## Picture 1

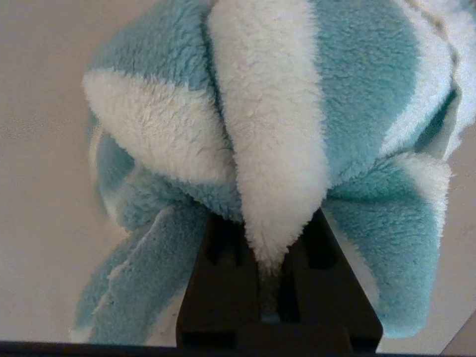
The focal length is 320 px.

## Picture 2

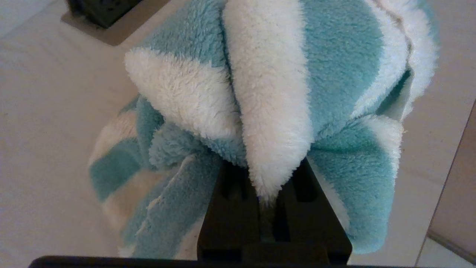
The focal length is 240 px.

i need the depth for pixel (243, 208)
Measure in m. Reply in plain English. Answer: Estimated at 0.081 metres.
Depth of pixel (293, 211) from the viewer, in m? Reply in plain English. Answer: Estimated at 0.079 metres.
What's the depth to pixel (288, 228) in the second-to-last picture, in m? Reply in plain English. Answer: The camera is 0.091 metres from pixel (288, 228) in the second-to-last picture.
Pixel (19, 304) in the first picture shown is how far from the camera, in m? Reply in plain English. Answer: Depth: 0.257 metres.
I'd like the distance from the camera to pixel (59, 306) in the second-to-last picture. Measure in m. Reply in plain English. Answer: The camera is 0.260 metres from pixel (59, 306) in the second-to-last picture.
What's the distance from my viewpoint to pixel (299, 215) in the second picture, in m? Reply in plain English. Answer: Its depth is about 0.077 metres.
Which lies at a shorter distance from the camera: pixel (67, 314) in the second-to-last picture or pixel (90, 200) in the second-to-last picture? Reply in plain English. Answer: Pixel (67, 314) in the second-to-last picture is nearer the lens.
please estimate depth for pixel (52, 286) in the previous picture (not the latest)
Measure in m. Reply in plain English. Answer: About 0.267 metres.
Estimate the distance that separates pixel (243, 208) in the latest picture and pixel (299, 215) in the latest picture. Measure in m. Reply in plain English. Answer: 0.018 metres or so.
